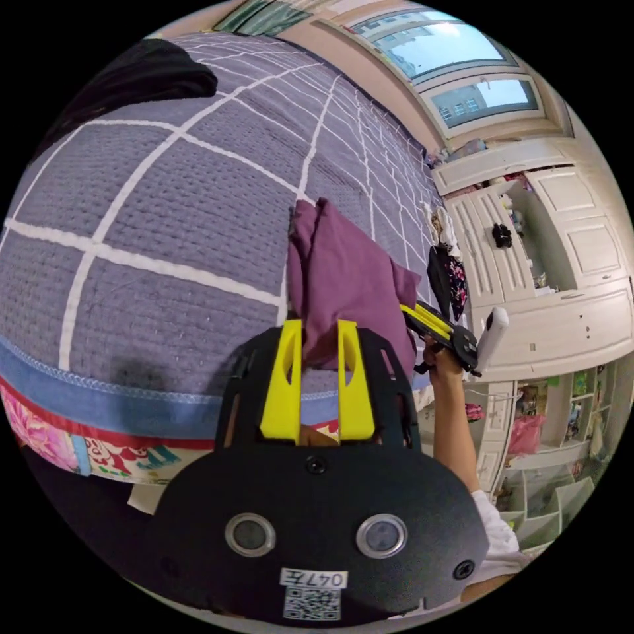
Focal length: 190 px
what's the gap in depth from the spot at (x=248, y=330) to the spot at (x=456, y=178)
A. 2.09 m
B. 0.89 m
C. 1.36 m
B

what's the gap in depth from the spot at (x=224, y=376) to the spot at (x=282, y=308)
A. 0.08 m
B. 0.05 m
B

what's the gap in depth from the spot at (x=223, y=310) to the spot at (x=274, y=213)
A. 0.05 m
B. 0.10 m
A

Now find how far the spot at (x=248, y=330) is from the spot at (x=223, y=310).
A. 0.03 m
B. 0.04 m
A

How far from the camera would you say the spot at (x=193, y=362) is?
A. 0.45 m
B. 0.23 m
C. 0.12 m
C

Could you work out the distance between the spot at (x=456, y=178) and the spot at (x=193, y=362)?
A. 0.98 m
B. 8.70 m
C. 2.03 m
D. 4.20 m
C

